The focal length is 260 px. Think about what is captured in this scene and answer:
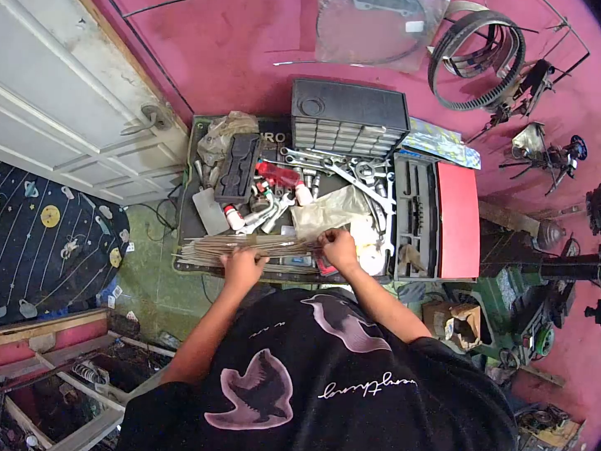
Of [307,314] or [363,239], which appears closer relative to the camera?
[307,314]

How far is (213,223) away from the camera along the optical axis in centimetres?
69.8

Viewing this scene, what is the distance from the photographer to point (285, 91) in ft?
2.299

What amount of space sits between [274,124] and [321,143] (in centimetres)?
42.0

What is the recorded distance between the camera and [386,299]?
0.479 m

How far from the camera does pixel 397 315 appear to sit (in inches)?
17.72

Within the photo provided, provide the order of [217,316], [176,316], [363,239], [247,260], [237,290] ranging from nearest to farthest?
[217,316] → [237,290] → [247,260] → [363,239] → [176,316]

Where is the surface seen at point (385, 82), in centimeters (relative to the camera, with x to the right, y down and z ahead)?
(24.4, -39.1, 59.6)

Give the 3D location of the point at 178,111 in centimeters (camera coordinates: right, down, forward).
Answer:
(-38.0, -37.2, 69.5)

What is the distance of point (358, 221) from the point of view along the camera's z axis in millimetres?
732

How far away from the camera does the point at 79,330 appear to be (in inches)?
38.94

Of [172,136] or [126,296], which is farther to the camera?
[126,296]

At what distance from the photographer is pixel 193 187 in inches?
28.04

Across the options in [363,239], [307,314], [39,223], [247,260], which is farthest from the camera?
[39,223]

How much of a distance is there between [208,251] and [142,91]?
49.2cm

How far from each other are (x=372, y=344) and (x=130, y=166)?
112.2 centimetres

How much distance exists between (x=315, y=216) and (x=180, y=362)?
503mm

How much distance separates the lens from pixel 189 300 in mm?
1444

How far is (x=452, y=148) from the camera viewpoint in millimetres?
718

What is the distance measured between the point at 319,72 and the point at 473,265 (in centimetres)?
76.5

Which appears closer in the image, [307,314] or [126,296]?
[307,314]

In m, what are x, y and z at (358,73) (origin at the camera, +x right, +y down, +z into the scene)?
(0.167, -0.403, 0.587)

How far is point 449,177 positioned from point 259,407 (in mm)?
840
